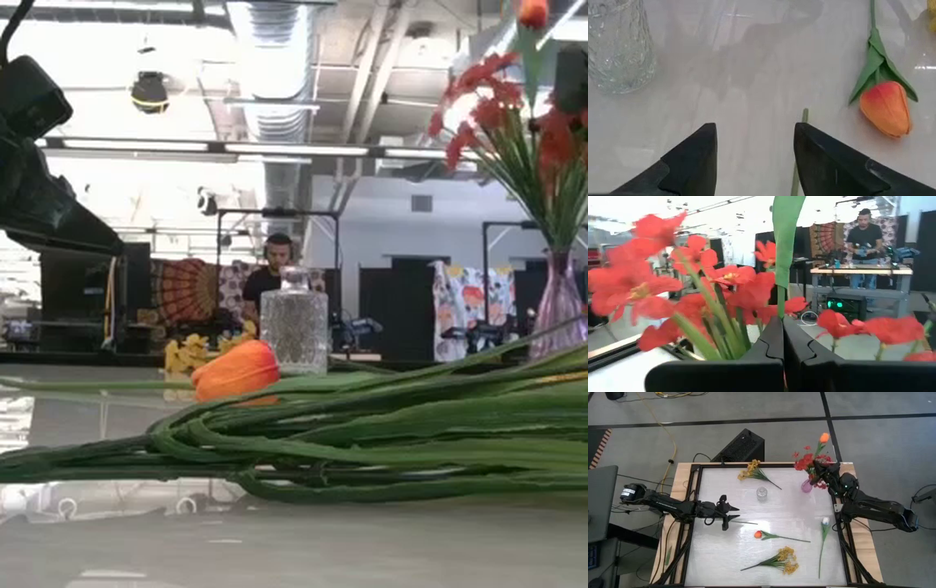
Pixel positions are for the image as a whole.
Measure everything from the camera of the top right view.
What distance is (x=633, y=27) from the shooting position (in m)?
0.215

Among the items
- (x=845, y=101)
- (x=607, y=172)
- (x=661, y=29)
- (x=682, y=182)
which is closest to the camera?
(x=682, y=182)

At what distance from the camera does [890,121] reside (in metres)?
0.226

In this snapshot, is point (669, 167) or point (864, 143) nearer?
point (669, 167)

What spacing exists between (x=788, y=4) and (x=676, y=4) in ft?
0.476

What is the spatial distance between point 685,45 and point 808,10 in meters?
0.165

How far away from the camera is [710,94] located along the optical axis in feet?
0.841

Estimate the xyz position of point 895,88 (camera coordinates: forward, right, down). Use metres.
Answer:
(0.233, 0.102, -0.007)

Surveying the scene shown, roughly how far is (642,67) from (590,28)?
0.055 metres

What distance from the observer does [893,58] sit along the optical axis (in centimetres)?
31.1

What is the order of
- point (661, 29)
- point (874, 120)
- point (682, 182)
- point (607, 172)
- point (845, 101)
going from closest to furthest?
1. point (682, 182)
2. point (607, 172)
3. point (874, 120)
4. point (845, 101)
5. point (661, 29)

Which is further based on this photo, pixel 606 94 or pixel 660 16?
pixel 660 16

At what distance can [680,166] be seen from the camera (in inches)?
2.74

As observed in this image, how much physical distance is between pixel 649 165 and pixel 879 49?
237mm

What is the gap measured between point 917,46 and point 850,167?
306 millimetres

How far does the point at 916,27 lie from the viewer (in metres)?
0.355

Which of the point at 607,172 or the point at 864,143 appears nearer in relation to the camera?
the point at 607,172

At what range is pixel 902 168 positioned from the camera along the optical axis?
0.225 meters

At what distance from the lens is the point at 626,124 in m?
0.226

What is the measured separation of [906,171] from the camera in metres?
0.223

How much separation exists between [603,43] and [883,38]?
28.9cm

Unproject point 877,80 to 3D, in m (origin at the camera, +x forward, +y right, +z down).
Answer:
(0.268, 0.102, -0.016)

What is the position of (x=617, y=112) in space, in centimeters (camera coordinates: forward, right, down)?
(23.3, -12.4, 1.3)
